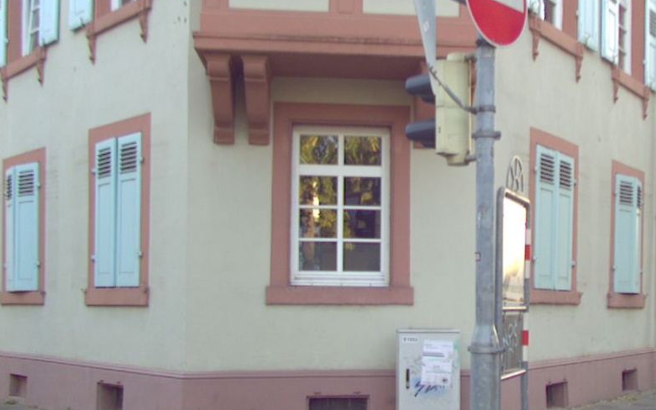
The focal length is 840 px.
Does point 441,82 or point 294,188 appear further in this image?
point 294,188

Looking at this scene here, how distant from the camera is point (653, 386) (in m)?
12.0

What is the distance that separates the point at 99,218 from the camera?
9846 mm

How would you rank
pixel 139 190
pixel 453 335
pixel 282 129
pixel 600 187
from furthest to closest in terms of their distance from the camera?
pixel 600 187 → pixel 139 190 → pixel 282 129 → pixel 453 335

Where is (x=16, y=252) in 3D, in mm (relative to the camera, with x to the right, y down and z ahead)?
(-4038, 628, 11405)

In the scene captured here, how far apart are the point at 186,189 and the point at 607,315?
5.85 m

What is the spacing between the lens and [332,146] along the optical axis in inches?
398

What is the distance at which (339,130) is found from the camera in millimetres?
8694

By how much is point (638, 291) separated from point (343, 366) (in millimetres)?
5403

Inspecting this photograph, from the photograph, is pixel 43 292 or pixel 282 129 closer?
pixel 282 129

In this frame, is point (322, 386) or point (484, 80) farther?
point (322, 386)

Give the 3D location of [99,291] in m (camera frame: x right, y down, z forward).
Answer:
(-2.54, 0.96, 9.68)

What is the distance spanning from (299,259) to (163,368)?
5.78 feet

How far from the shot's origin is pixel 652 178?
12.4 metres

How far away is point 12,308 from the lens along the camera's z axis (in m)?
11.8

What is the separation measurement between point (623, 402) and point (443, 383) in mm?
4086

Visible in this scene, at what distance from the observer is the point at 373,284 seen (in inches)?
336

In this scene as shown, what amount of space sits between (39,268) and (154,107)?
3.27m

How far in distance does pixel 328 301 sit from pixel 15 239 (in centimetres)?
515

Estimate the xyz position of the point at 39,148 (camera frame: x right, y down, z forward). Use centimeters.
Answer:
(-366, -67, 1127)

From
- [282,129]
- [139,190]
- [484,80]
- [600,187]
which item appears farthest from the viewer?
[600,187]

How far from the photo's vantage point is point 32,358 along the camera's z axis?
10945 mm

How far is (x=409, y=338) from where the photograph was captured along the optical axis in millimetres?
7837
